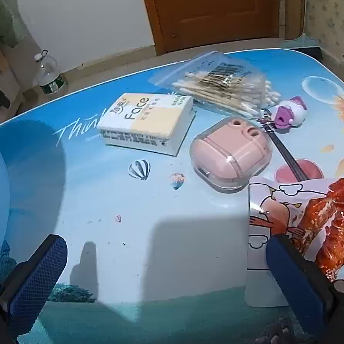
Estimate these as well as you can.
### Is the tissue pack at (146, 124)'s width under 0.052m? (Y/N)
N.

### What's the z-distance of the pink case at (230, 157) from the camera? Roughly is fine.
About 0.13m.

